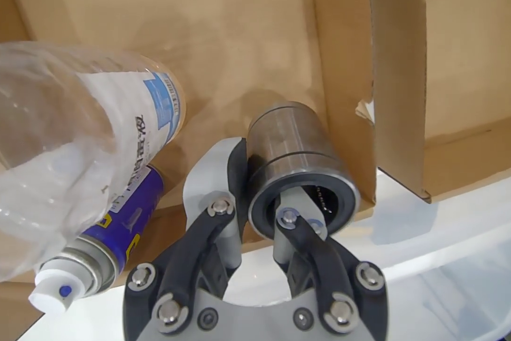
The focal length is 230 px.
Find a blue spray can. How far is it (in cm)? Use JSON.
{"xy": [120, 220], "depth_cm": 12.5}
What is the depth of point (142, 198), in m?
0.154
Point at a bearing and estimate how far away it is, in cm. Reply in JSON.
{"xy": [298, 145], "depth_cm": 11.5}
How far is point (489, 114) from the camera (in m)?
0.218
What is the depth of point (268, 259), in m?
0.248
